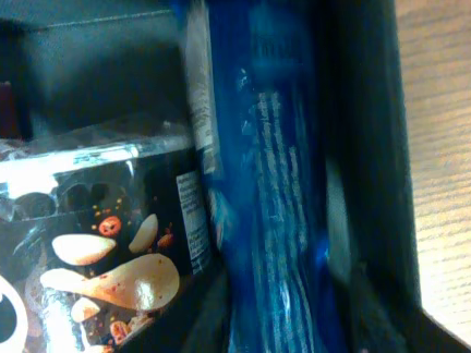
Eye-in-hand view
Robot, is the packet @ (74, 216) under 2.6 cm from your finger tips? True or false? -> False
